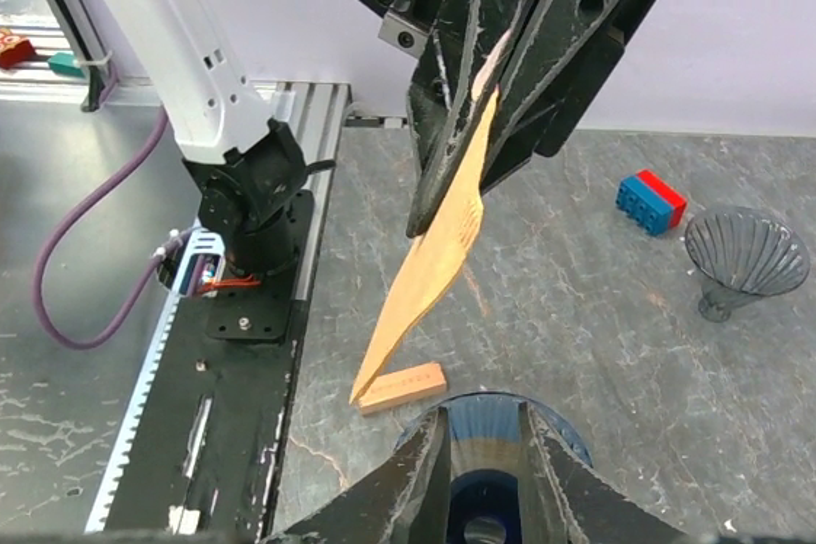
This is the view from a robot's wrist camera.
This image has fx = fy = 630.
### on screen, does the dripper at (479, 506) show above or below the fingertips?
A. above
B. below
B

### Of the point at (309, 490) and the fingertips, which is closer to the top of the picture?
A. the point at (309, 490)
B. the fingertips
B

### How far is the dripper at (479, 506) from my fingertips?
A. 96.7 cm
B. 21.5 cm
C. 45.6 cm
B

